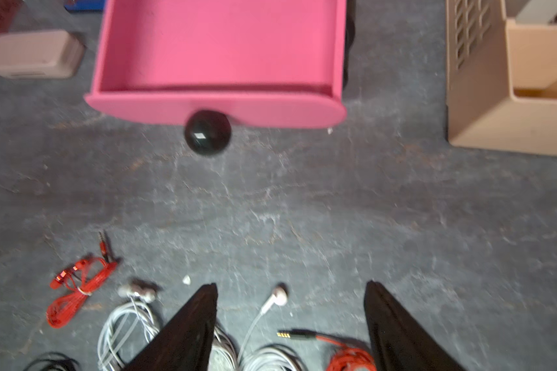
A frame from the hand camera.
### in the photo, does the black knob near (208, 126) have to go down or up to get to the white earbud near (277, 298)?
down

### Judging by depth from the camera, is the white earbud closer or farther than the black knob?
farther

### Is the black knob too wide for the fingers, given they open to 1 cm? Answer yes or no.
Yes.

